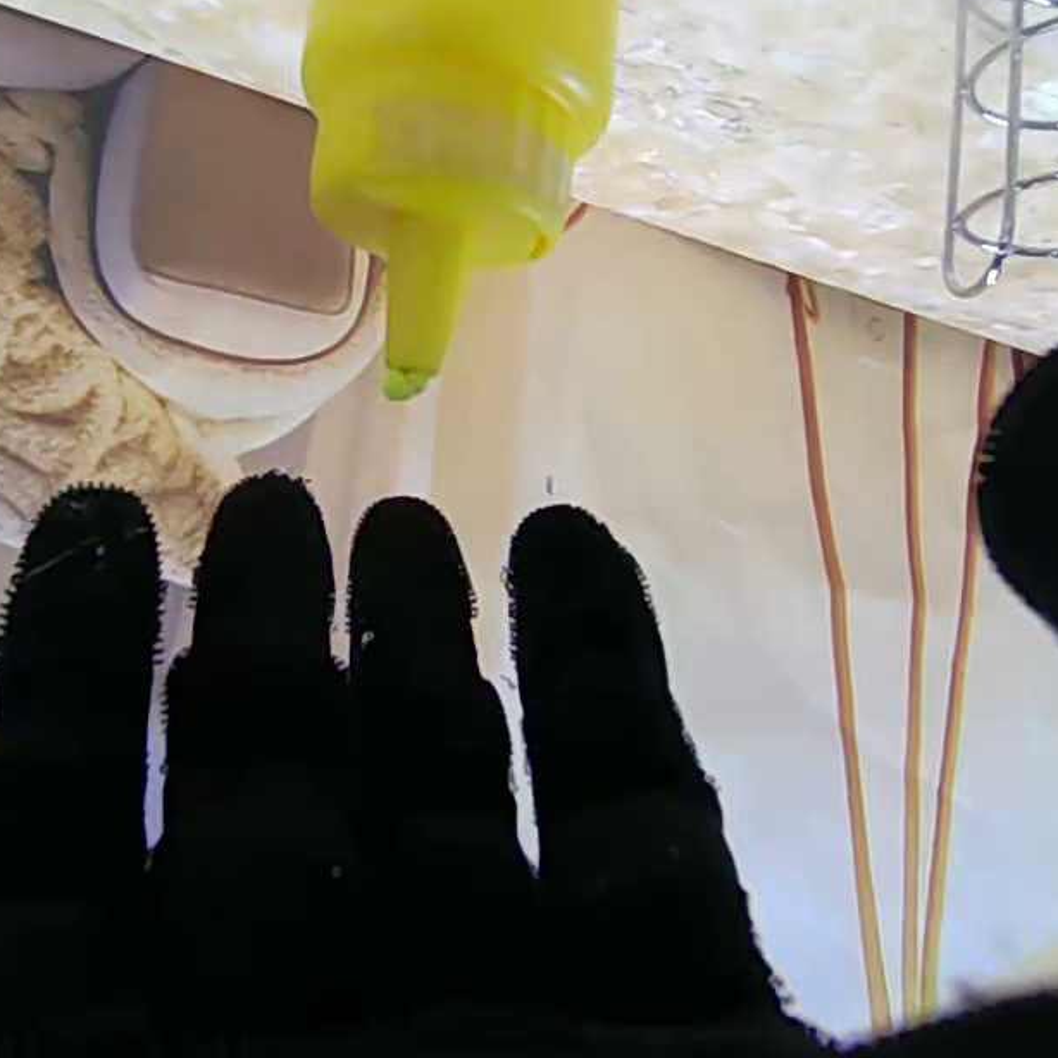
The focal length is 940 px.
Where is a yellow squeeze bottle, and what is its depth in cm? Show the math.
Location: (459, 43)
Opposite edges: (304, 90), (609, 117)
Size in the image = sqrt((609 - 304)^2 + (117 - 90)^2) = 306 px
Physical size ≈ 4.4 cm
Depth = focal length * physical size / size in the image = 940 * 4.4 / 306 = 13.5 cm
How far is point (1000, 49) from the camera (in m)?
0.295
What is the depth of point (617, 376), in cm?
44.3
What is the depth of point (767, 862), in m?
0.463
